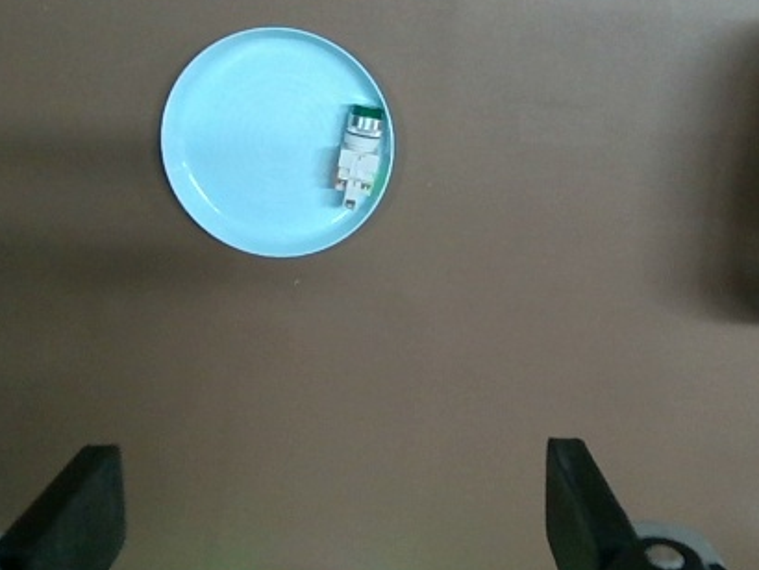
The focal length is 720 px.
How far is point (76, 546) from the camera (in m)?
0.13
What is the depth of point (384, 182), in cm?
57.3
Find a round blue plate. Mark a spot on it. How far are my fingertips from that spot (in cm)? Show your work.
Where the fingertips would meet: pixel (339, 458), depth: about 16.4 cm
Round blue plate: pixel (256, 113), depth: about 57.8 cm
Forward = object depth - fingertip depth = 57.8 - 16.4 = 41.4 cm
Right of the fingertips: about -9.2 cm
Down from the fingertips: about -12.1 cm
Distance = sqrt(forward^2 + right^2 + down^2) = sqrt(41.4^2 + (-9.2)^2 + (-12.1)^2) = 44.1 cm
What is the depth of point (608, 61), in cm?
57.0
